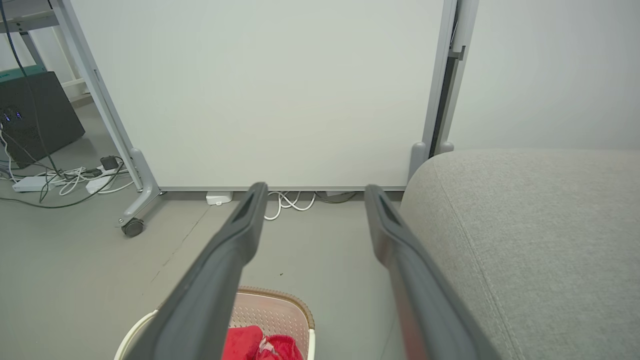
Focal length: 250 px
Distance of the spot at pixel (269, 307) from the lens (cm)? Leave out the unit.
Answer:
45.9
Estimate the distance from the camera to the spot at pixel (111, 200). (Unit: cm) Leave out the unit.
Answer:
100.4
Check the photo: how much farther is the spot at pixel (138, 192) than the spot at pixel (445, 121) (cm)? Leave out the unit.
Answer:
35.6
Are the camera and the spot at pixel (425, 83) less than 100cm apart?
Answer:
yes
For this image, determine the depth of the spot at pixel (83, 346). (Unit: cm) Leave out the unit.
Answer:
51.6
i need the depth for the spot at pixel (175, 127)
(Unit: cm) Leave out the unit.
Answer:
78.0
